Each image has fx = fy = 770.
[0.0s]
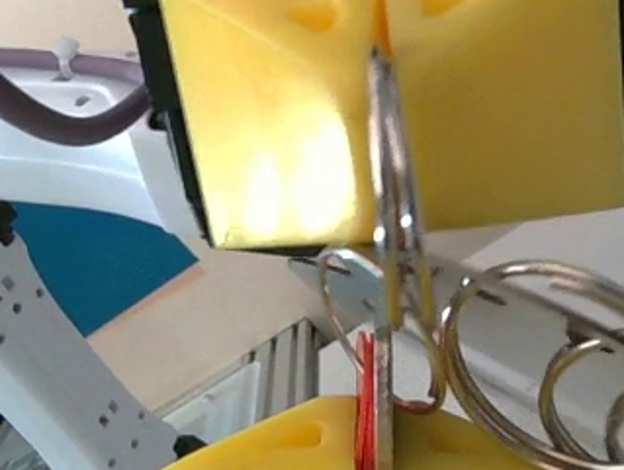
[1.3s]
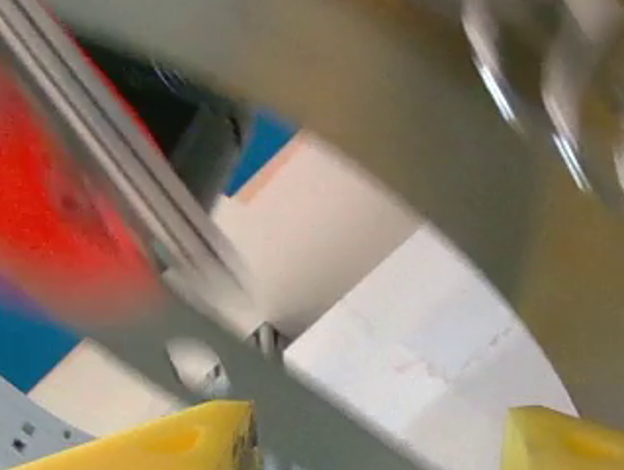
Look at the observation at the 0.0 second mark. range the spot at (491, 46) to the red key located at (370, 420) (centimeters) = 3.9
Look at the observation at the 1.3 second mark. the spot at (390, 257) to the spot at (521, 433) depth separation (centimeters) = 63.9
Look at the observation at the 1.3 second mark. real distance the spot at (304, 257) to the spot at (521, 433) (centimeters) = 70.6
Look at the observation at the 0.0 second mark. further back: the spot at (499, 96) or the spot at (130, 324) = spot at (130, 324)
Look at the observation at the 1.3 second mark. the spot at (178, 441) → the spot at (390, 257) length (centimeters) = 64.6
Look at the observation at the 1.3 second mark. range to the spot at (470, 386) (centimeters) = 52.5
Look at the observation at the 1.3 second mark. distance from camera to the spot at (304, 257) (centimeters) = 79.0
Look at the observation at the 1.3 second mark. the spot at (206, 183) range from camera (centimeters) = 24.8
